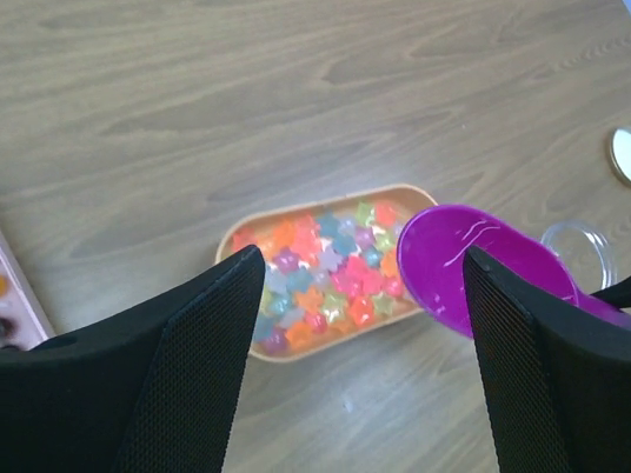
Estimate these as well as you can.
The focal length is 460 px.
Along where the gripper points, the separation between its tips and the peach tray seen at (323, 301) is 8.4 centimetres.
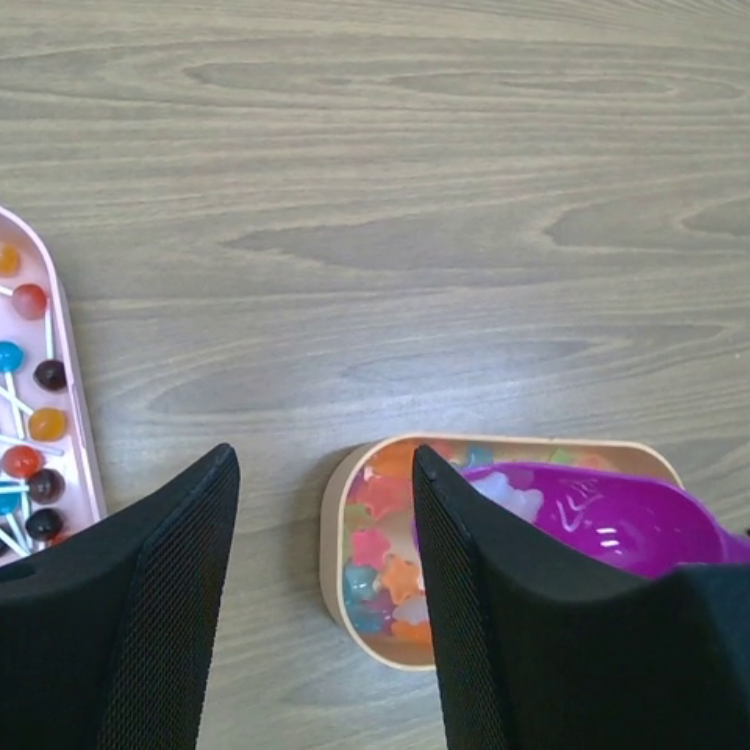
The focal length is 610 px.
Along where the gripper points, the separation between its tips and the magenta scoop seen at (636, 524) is 3.4 centimetres.
